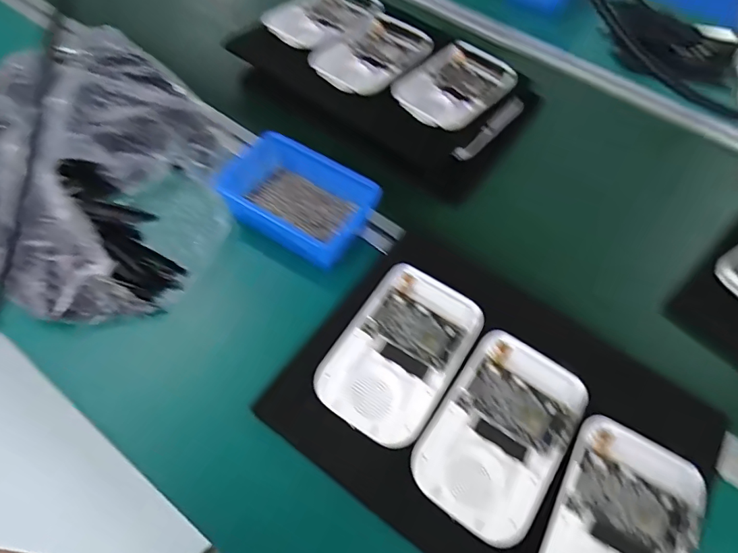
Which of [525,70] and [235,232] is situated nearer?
[235,232]

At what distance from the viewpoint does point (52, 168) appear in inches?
17.45

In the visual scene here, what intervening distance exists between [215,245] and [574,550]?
0.413m

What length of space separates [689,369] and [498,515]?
41.6 cm

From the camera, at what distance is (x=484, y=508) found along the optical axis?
35.3 centimetres

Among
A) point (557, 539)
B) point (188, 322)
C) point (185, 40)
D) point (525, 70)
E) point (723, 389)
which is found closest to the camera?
point (557, 539)

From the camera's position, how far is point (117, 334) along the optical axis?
1.444 ft

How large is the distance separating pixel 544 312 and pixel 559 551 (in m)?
0.464

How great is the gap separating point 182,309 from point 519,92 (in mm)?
493

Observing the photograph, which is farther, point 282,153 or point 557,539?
point 282,153

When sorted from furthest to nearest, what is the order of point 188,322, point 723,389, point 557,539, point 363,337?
1. point 723,389
2. point 188,322
3. point 363,337
4. point 557,539

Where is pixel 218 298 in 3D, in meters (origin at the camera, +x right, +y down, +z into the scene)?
(-0.155, 0.022, 0.473)

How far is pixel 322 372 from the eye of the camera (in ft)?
1.302

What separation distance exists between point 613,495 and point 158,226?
49.7cm

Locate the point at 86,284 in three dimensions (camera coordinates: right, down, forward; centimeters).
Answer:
(-25.8, 0.8, 42.2)

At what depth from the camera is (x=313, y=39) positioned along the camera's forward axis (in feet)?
1.943

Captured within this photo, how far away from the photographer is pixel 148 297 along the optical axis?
44.5 centimetres

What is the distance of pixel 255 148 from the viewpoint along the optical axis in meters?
0.493

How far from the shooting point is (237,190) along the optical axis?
0.484 meters

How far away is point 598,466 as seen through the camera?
37.7 centimetres

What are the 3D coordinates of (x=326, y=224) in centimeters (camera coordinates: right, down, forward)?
(-4.6, -5.6, 49.1)

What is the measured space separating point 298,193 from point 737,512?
599 millimetres

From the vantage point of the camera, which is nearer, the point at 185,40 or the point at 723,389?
the point at 723,389
